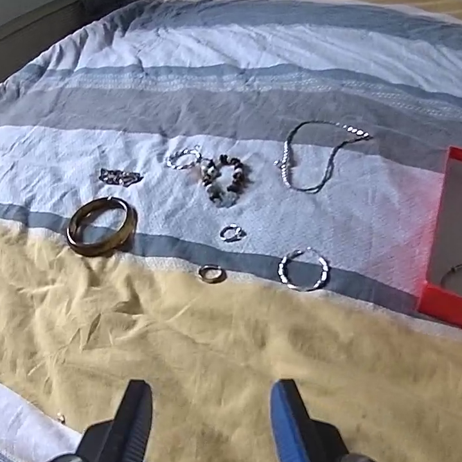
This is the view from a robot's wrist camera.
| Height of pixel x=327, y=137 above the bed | 0.0 centimetres. |
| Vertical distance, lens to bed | 25.2 centimetres. |
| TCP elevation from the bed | 12.9 centimetres. |
